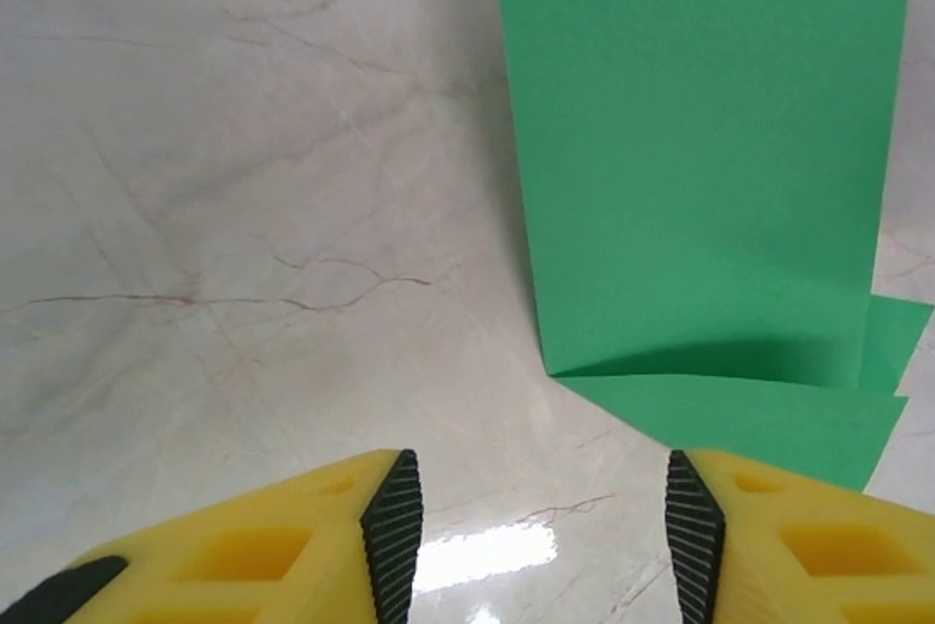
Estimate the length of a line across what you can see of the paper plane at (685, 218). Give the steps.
Real size ≈ 9.4 cm
Endpoints: (525, 226), (881, 209)
Size in pixels = √((881 - 525)² + (226 - 209)²) = 356 px
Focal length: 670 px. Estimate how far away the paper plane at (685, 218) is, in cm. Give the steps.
Depth = focal length · real size / size in pixels = 670 · 9.4 / 356 = 17.7 cm
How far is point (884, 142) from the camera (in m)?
0.17
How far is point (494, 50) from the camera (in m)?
0.17
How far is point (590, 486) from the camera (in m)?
0.18
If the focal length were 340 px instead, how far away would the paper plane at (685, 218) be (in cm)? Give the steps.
Depth = focal length · real size / size in pixels = 340 · 9.4 / 356 = 9.0 cm
